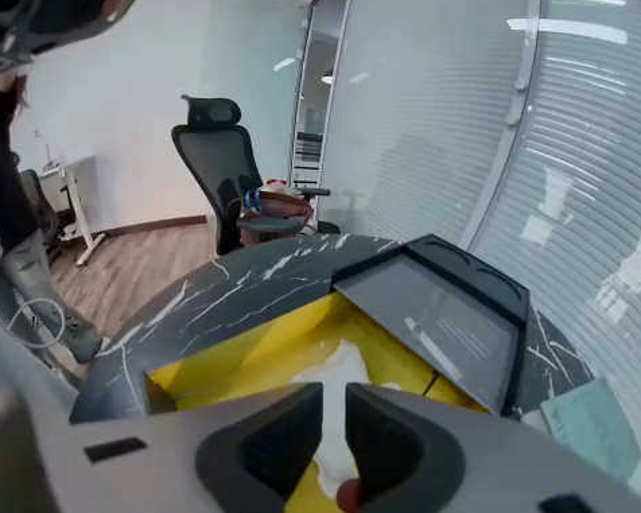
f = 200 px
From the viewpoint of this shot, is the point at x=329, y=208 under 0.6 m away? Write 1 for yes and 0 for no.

0

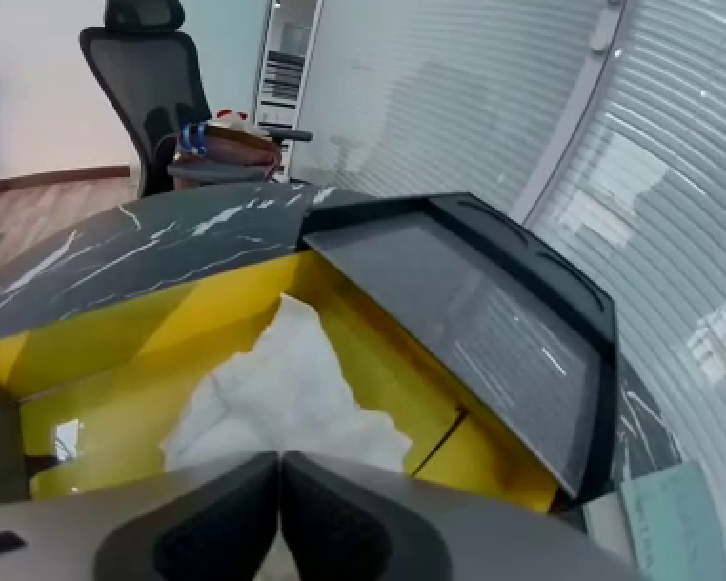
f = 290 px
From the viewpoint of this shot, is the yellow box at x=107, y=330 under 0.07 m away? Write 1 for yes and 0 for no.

0

